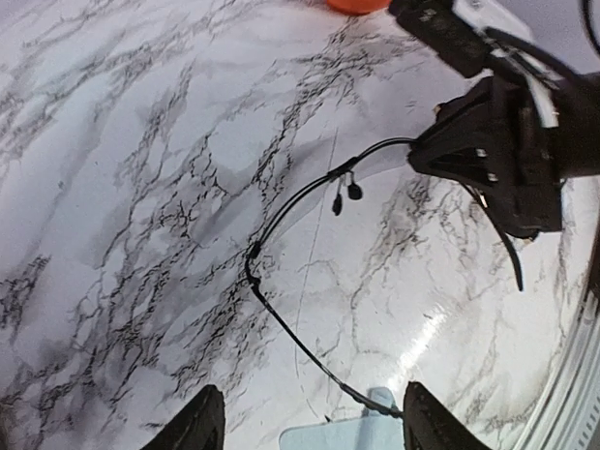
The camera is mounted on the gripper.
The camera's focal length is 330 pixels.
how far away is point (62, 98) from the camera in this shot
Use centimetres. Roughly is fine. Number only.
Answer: 23
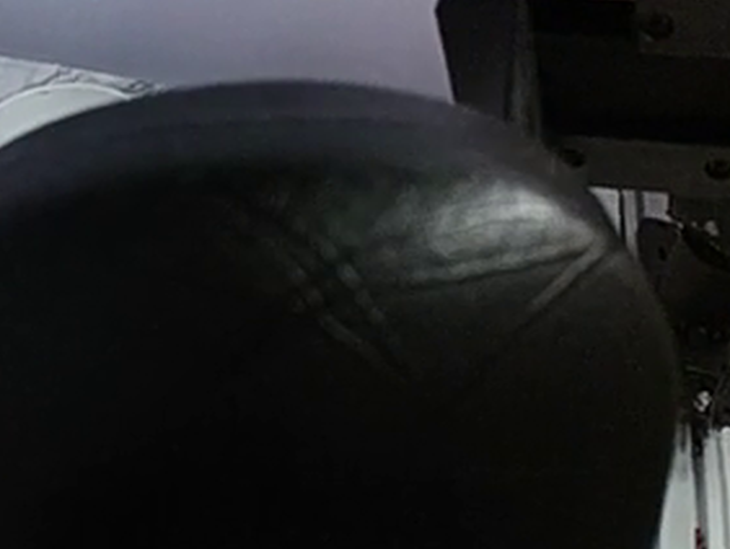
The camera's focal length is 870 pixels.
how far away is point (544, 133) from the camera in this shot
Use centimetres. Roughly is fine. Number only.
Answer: 22
